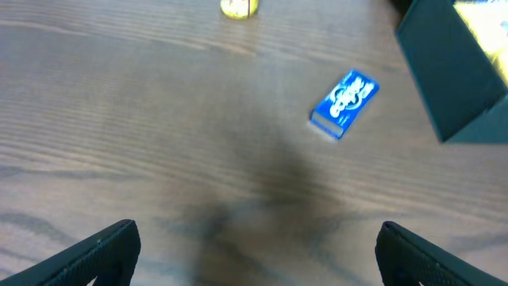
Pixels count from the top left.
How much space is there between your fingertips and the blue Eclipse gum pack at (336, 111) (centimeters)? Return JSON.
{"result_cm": 19.3}

